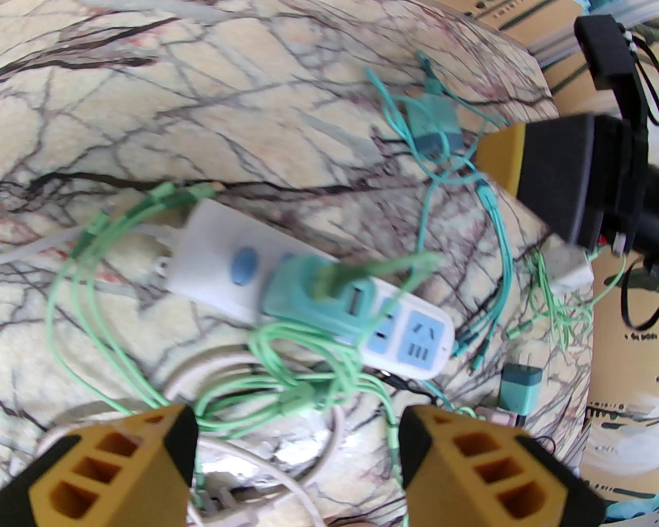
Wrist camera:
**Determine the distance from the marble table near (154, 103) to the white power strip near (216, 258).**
11.4 centimetres.

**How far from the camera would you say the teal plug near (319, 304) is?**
14.2 centimetres.

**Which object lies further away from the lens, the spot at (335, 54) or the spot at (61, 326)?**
The spot at (335, 54).

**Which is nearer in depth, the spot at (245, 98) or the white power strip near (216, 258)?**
The white power strip near (216, 258).

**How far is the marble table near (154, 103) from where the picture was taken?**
19.2 centimetres.

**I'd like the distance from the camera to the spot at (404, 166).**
25.7 centimetres.

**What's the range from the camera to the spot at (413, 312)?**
20.8 centimetres.

